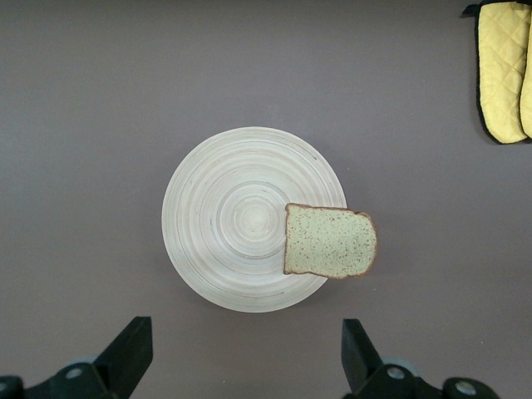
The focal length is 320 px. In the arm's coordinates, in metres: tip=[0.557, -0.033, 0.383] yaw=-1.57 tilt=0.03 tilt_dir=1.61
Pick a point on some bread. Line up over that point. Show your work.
Bread: pixel (331, 241)
Going straight down, the gripper lands at: (269, 220)
Gap right in the picture ~ 0.096 m
Gap up in the picture ~ -0.029 m
Picture right, in the arm's axes = (cos(yaw), sin(yaw)) = (cos(-1.57), sin(-1.57)) = (0.001, -1.000)
Picture up, in the arm's axes = (-sin(yaw), cos(yaw)) = (1.000, 0.001)
Move = gap right * picture right + gap up * picture up = 0.096 * (0.001, -1.000) + (-0.029) * (1.000, 0.001) = (-0.029, -0.096) m
Goal = tip + move = (0.557, -0.033) + (-0.029, -0.096) = (0.528, -0.129) m
Distance to move = sqrt((-0.029)**2 + (-0.096)**2) = 0.100 m
Lined up already (within 0.02 m)? 0.100 >= 0.02, so no
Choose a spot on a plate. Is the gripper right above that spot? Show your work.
Plate: pixel (229, 190)
Going straight down, the gripper lands at: (269, 220)
Gap right in the picture ~ -0.065 m
Gap up in the picture ~ 0.051 m
Picture right, in the arm's axes = (cos(yaw), sin(yaw)) = (cos(-1.57), sin(-1.57)) = (0.001, -1.000)
Picture up, in the arm's axes = (-sin(yaw), cos(yaw)) = (1.000, 0.001)
Move = gap right * picture right + gap up * picture up = -0.065 * (0.001, -1.000) + 0.051 * (1.000, 0.001) = (0.051, 0.065) m
Goal = tip + move = (0.557, -0.033) + (0.051, 0.065) = (0.608, 0.032) m
Distance to move = sqrt(0.051**2 + 0.065**2) = 0.083 m
Lined up (within 0.02 m)? 0.083 >= 0.02, so no
